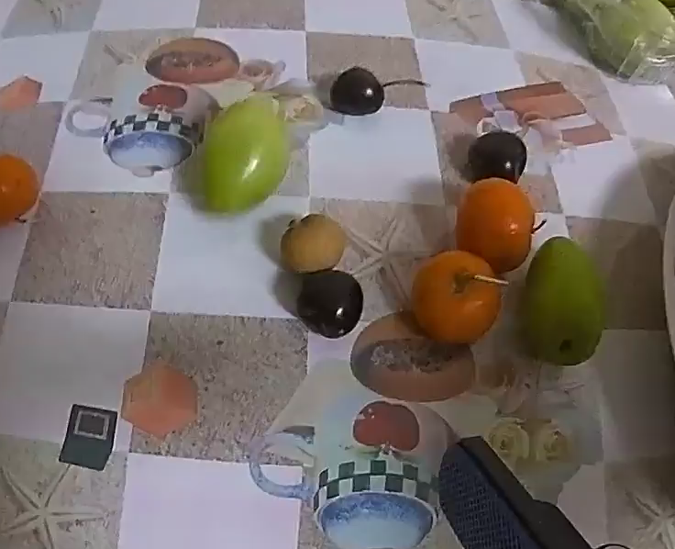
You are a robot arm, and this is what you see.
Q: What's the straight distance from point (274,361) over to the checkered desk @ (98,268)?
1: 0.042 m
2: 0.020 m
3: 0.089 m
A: 3
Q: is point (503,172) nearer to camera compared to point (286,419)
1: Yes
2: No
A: 2
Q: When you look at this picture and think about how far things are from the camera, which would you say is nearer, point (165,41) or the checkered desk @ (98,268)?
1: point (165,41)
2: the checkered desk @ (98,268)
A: 2
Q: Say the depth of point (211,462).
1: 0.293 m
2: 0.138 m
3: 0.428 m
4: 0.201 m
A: 4
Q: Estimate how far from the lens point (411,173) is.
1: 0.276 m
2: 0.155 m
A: 1
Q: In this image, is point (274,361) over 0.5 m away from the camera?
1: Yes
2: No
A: 2
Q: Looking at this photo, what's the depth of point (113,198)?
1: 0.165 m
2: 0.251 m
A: 2
